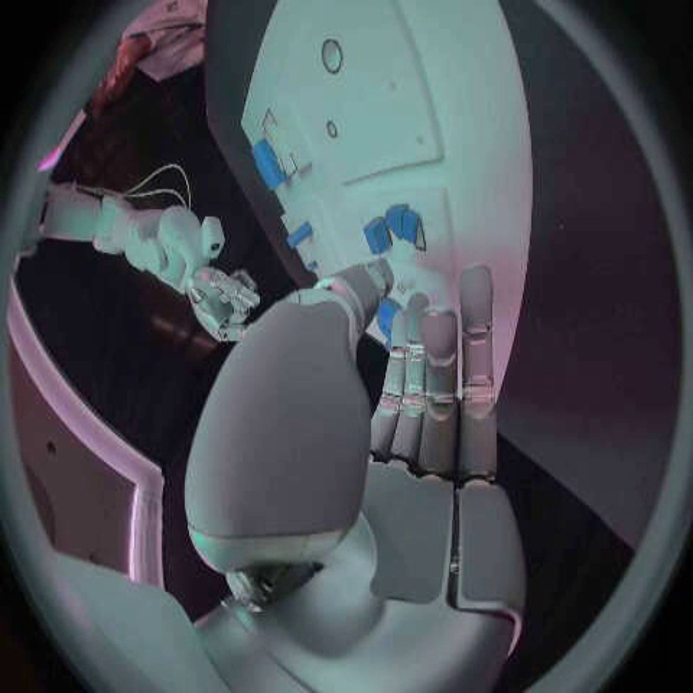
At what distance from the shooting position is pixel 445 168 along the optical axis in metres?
0.087

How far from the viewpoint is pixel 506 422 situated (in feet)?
0.554

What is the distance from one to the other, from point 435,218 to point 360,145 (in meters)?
0.070

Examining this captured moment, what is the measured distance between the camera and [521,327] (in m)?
0.104

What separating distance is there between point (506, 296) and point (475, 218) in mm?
46

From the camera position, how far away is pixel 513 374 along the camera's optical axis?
5.17 inches

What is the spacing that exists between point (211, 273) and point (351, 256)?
219 millimetres

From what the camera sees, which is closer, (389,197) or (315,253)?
(389,197)

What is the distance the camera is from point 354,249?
0.212 metres

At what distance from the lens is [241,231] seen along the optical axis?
1.762 feet

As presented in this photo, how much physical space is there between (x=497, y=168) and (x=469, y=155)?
0.051 feet

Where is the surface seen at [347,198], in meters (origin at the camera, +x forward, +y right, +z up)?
(0.166, -0.002, 0.113)

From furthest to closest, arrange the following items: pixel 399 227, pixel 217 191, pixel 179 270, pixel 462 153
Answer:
pixel 217 191 → pixel 179 270 → pixel 399 227 → pixel 462 153

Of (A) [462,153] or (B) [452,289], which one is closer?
(A) [462,153]

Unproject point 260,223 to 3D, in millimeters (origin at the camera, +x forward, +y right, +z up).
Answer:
(525, -274, 309)

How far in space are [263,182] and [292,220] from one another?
12.9 cm

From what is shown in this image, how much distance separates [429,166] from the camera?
0.094m

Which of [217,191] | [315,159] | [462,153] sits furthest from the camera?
[217,191]

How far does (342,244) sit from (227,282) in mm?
183

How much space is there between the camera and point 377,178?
127 mm

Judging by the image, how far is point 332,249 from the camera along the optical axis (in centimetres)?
24.7

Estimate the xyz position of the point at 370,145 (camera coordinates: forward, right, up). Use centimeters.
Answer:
(10.8, 1.5, 11.2)

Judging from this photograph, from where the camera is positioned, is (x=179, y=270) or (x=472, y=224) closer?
(x=472, y=224)
